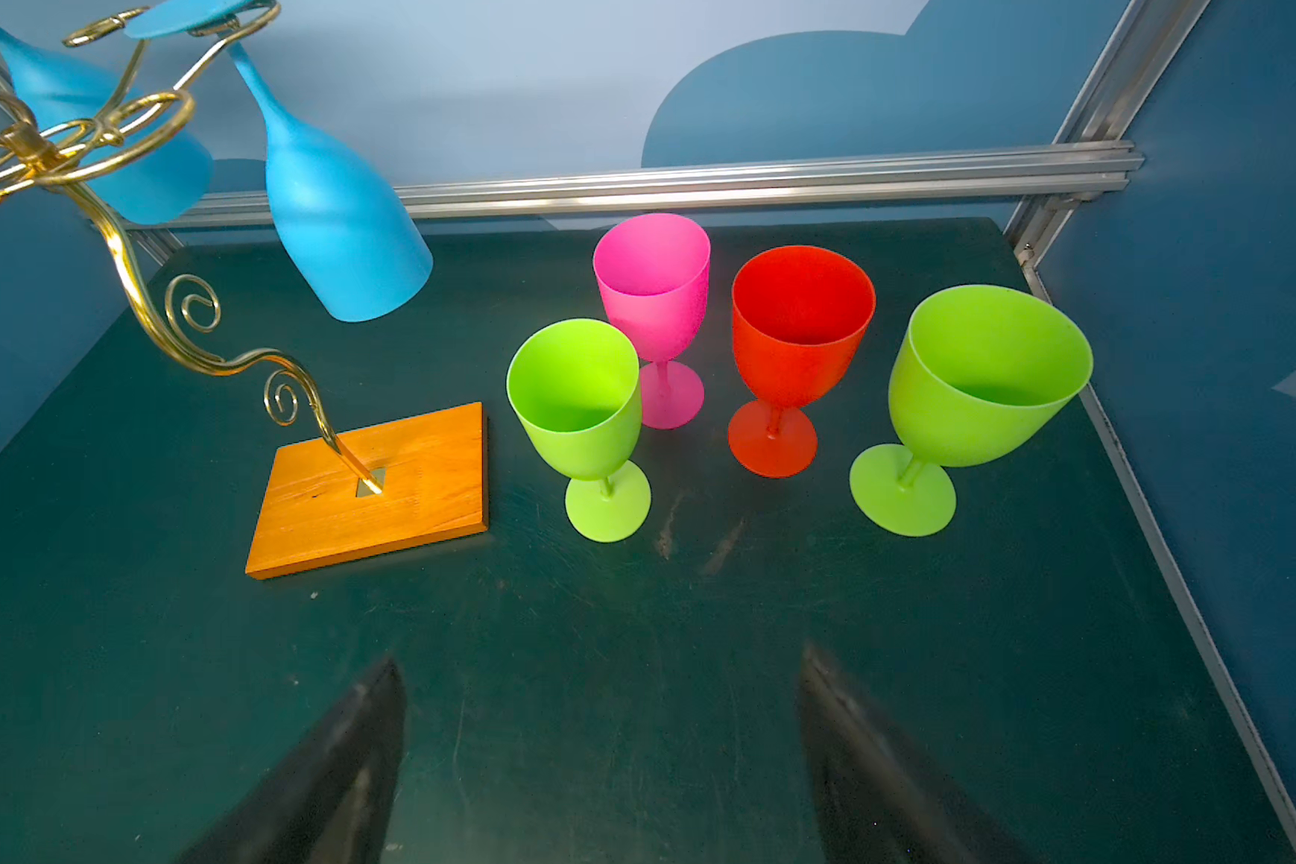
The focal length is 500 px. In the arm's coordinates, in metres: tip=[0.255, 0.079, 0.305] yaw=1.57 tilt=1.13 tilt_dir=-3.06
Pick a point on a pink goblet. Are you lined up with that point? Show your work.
Pink goblet: at (652, 255)
Where the gripper would land, going straight down: (657, 770)
Error right in the picture: about 0.029 m
Error up in the picture: about 0.309 m
Picture right, in the arm's axes = (cos(yaw), sin(yaw)) = (cos(1.57), sin(1.57)) = (0.001, 1.000)
Picture up, in the arm's axes = (-sin(yaw), cos(yaw)) = (-1.000, 0.001)
Move = error right * picture right + error up * picture up = 0.029 * (0.001, 1.000) + 0.309 * (-1.000, 0.001) = (-0.309, 0.029) m
Goal = tip + move = (0.255, 0.079) + (-0.309, 0.029) = (-0.054, 0.108) m
Distance to move = sqrt((-0.309)^2 + 0.029^2) = 0.310 m
Lined up (within 0.02 m)? 0.310 >= 0.02, so no
